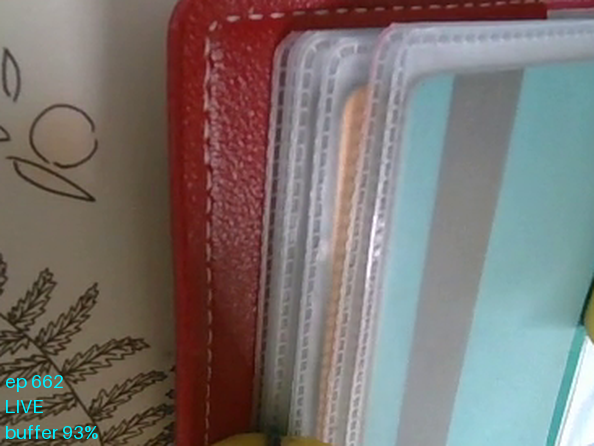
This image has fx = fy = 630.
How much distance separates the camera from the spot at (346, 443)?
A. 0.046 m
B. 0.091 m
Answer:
B. 0.091 m
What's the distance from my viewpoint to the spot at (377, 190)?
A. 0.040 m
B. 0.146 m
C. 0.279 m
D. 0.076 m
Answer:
D. 0.076 m
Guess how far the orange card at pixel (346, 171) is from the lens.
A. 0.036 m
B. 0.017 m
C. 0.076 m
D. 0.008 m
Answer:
C. 0.076 m
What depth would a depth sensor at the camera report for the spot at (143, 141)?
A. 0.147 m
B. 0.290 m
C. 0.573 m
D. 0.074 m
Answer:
D. 0.074 m
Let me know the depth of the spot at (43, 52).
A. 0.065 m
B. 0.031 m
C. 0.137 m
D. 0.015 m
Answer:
A. 0.065 m
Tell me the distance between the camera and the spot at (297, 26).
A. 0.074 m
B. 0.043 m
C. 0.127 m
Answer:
A. 0.074 m
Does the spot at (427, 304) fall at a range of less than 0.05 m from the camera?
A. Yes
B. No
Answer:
B. No
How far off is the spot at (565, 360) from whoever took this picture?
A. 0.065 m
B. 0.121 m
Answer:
B. 0.121 m
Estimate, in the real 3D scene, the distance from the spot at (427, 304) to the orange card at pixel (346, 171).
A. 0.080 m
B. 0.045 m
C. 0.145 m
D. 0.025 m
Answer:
D. 0.025 m
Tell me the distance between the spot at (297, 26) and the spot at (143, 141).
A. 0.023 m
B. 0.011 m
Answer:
A. 0.023 m
